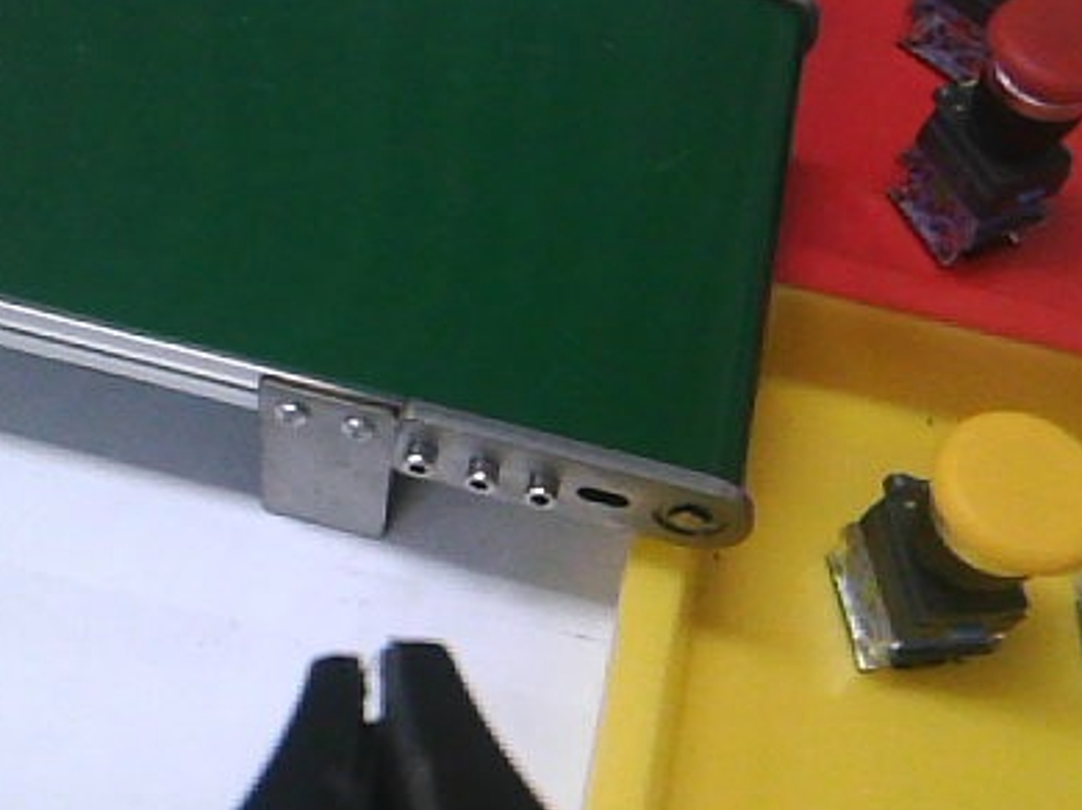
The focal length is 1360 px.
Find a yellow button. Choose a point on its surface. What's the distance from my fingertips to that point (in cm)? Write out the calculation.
Where the fingertips would meet: at (406, 759), depth ≈ 11.7 cm
Yellow button: at (1025, 506), depth ≈ 28.6 cm
Ahead = object depth - fingertip depth = 28.6 - 11.7 = 16.9 cm
Right of the fingertips ≈ 13.3 cm
Down from the fingertips ≈ -0.7 cm
Total distance = √(ahead² + right² + down²) = √(16.9² + 13.3² + (-0.7)²) = 21.5 cm
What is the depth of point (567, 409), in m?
0.301
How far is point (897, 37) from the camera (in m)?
0.454
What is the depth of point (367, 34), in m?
0.354
